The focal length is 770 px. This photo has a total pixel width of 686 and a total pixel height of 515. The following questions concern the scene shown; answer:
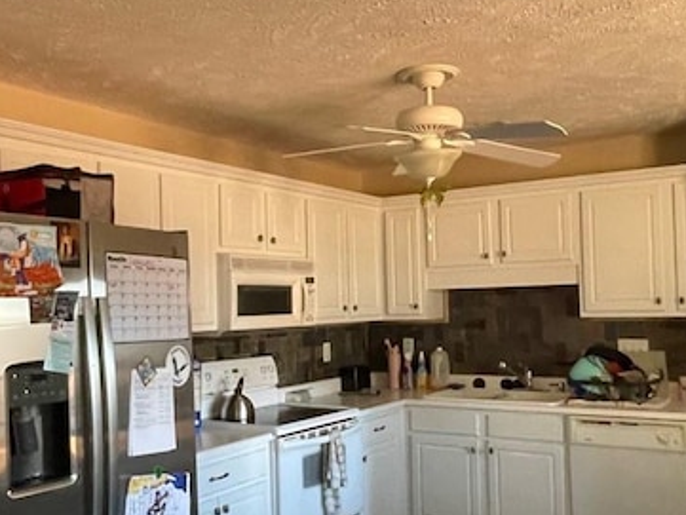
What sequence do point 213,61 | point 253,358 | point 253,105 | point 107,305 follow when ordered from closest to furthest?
point 107,305
point 213,61
point 253,105
point 253,358

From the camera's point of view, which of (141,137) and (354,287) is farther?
(354,287)

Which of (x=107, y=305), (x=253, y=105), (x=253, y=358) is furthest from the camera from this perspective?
(x=253, y=358)

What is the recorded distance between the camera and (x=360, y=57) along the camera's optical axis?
9.75 ft

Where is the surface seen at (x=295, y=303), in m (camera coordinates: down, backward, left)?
(0.26, -4.31, 0.27)

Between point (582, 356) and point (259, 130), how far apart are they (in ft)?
7.66

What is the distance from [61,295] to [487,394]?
3191mm

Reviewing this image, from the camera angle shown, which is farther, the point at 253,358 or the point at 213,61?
the point at 253,358

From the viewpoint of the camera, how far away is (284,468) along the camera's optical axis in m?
3.57

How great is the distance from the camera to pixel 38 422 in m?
2.30

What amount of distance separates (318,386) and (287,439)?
1293 mm

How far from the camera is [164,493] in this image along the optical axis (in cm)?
259

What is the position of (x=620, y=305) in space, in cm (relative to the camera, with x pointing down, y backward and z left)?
(27, -438, -157)

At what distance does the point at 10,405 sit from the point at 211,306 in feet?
5.40

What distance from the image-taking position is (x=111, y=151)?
10.8 ft

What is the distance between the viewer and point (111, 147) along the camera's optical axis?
328 cm

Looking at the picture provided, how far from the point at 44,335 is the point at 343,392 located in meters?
2.98

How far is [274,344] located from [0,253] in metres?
2.63

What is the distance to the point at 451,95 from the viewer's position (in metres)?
3.53

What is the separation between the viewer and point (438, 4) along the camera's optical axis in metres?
2.49

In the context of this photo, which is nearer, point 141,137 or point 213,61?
point 213,61

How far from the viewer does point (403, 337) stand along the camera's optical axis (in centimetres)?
549

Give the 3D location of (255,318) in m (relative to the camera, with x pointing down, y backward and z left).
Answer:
(0.32, -3.98, 0.46)
